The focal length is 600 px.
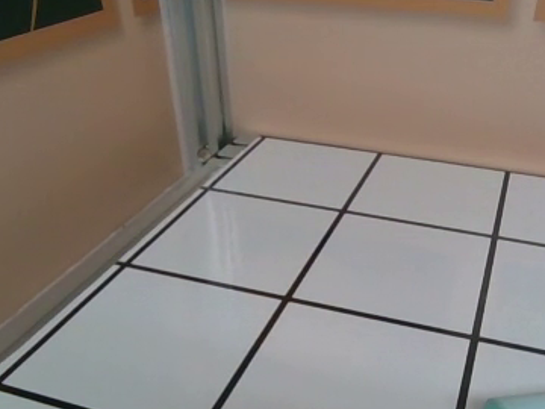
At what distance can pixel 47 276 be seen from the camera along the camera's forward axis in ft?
1.287

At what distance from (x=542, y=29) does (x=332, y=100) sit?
0.572 feet

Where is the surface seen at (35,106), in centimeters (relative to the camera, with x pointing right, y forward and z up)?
(-14.0, 38.5, 5.7)

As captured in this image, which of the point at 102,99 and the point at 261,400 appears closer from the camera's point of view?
the point at 261,400

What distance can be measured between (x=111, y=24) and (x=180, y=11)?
0.071 m

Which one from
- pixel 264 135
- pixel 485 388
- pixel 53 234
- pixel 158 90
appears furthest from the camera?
pixel 264 135

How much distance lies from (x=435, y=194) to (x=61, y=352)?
25.7 centimetres

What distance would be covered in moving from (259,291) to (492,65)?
263mm

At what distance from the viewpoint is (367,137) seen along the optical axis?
0.516m

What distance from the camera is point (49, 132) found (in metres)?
0.395

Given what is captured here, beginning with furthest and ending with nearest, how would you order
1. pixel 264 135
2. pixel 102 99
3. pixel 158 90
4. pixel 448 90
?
1. pixel 264 135
2. pixel 158 90
3. pixel 448 90
4. pixel 102 99

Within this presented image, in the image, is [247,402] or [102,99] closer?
[247,402]

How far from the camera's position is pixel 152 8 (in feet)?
1.601

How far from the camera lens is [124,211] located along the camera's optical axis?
47.3cm

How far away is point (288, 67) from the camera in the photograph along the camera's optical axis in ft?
1.705

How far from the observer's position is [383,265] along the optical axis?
13.36 inches

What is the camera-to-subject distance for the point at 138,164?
48.3cm

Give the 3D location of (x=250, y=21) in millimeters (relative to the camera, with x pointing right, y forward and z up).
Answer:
(-16, 517, 149)

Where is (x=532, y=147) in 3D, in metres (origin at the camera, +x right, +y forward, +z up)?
(0.207, 0.462, 0.046)

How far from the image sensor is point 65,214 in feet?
1.351

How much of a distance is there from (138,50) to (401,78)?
0.203 meters

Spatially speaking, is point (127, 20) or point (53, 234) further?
point (127, 20)
